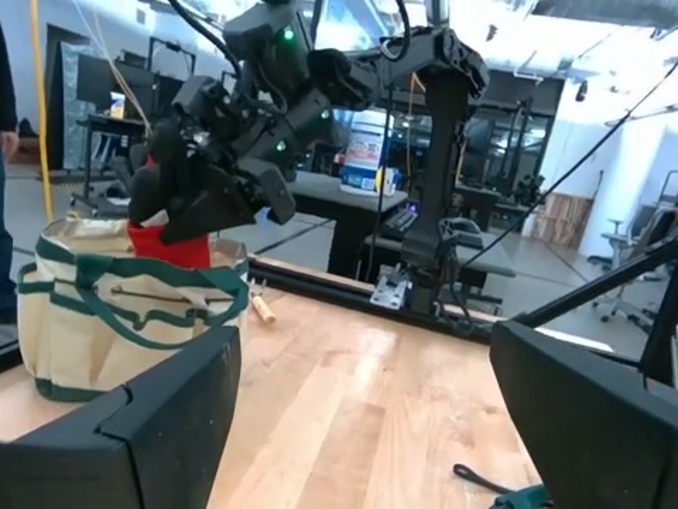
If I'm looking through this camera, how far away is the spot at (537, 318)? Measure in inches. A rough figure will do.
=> It's 29 inches away.
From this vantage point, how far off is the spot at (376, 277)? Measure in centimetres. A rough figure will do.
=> About 114 centimetres from the camera.
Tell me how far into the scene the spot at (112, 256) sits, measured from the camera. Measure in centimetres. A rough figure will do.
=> 35 centimetres, roughly.
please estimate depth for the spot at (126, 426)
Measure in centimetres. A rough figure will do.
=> It's 6 centimetres away.
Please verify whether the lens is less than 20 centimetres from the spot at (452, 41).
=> No.
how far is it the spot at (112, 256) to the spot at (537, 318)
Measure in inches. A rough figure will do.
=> Roughly 25 inches.
